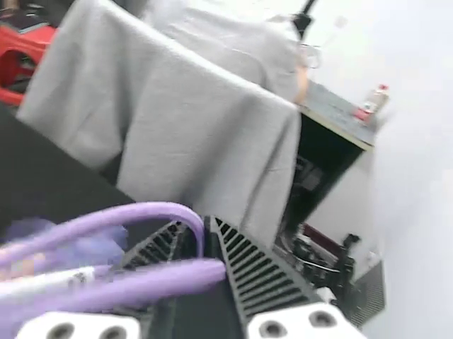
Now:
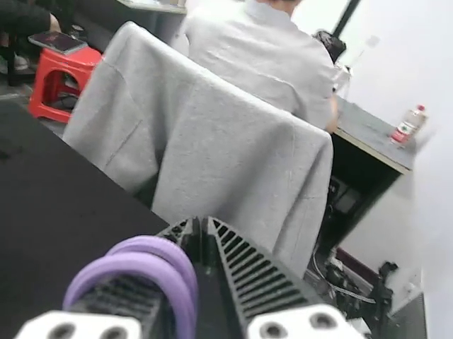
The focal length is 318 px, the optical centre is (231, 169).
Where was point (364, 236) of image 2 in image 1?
[329, 211]
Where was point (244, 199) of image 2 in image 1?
[213, 174]
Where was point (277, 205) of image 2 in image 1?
[245, 179]
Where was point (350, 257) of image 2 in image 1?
[316, 232]
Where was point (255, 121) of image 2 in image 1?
[221, 95]
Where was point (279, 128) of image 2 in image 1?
[247, 101]
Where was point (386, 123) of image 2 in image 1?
[349, 103]
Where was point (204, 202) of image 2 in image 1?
[172, 178]
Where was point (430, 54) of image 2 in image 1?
[390, 34]
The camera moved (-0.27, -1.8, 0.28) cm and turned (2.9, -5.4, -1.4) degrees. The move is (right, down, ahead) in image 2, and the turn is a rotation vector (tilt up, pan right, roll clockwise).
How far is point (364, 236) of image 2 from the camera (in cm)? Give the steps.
Same point in image 1: (329, 211)
Lens distortion: small
With the camera's turn undone = (329, 211) rotated by (-2.9, 5.4, 1.4) degrees = (363, 232)
Shift in y = 232 - 236 = -4 px, too small to triangulate
Depth by eye: about 183.5 cm
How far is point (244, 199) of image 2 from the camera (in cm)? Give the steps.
Same point in image 1: (213, 174)
Lens distortion: small
With the camera's turn undone = (213, 174) rotated by (-2.9, 5.4, 1.4) degrees = (243, 190)
Shift in y = 190 - 199 = -9 px, too small to triangulate
Depth by eye: about 65.2 cm
